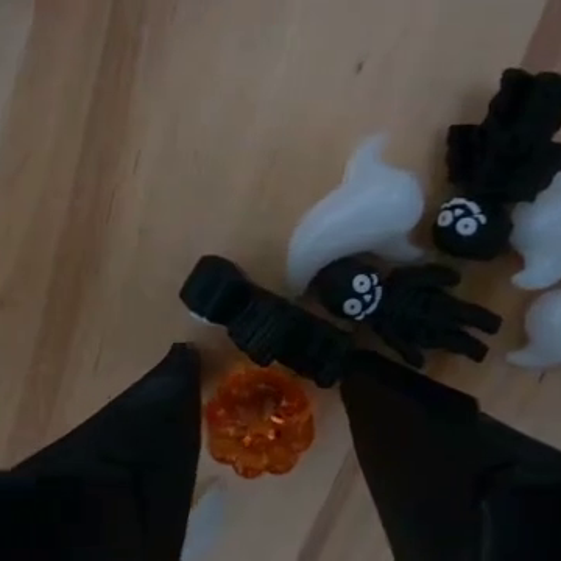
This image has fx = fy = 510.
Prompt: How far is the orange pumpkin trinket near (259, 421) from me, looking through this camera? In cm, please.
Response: Judging by eye, the orange pumpkin trinket near (259, 421) is 9.7 cm from the camera.

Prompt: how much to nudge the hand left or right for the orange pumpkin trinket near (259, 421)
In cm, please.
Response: The side offset from the fingertips to the orange pumpkin trinket near (259, 421) works out to 0.6 cm left.

